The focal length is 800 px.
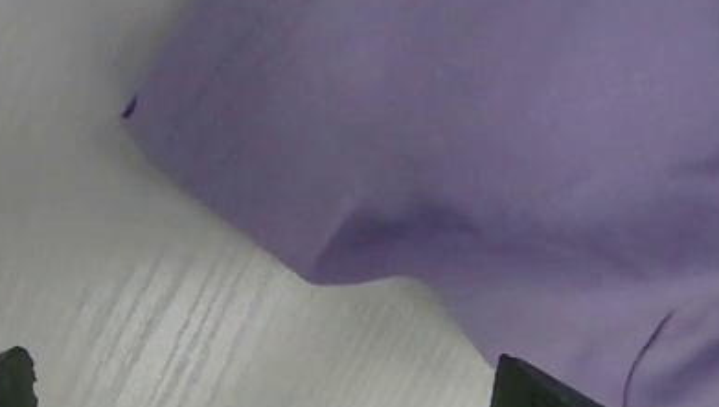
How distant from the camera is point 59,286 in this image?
0.168 meters

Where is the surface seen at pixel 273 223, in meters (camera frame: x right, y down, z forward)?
(-0.021, 0.005, 0.185)

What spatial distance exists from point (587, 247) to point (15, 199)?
0.489ft

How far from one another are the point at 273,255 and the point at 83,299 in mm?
45

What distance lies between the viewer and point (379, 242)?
19.8 cm

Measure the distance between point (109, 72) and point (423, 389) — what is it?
11.8 centimetres

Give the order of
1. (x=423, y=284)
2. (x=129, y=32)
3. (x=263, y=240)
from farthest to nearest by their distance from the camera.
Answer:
1. (x=423, y=284)
2. (x=263, y=240)
3. (x=129, y=32)

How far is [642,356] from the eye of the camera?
245 millimetres

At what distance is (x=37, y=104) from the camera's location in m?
0.157

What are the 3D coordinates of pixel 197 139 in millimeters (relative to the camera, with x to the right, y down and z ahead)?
(-36, -14, 172)

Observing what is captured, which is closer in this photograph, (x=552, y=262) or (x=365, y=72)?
(x=365, y=72)

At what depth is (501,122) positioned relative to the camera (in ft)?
0.668

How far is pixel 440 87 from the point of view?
0.636 feet

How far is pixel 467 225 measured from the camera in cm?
20.8

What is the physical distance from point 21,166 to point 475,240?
0.113m

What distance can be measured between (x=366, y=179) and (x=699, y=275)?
0.331 ft

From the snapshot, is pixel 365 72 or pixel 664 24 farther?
pixel 664 24

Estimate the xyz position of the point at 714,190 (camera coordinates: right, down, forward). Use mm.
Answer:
(99, -3, 237)

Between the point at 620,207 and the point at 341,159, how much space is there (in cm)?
8.5

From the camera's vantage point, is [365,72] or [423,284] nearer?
[365,72]

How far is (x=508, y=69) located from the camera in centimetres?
20.0

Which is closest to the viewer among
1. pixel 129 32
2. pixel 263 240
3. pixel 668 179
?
pixel 129 32

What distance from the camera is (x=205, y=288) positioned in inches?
7.19
